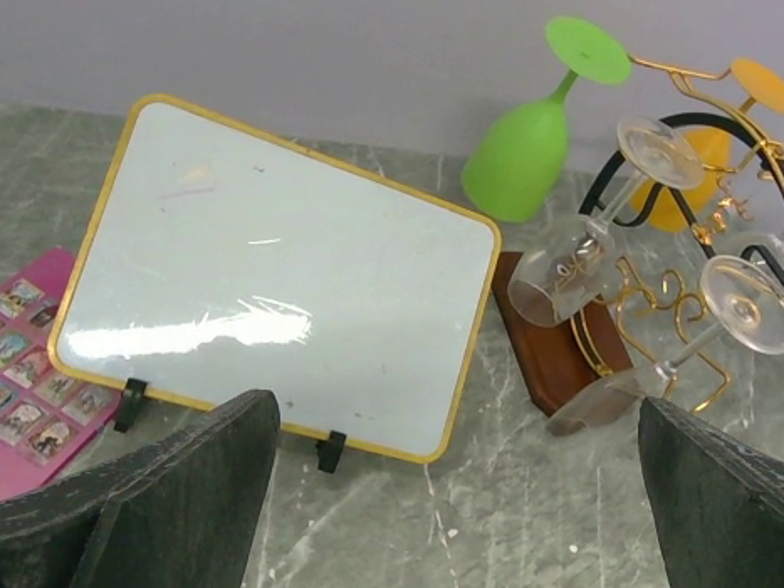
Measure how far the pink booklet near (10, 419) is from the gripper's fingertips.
0.428 m

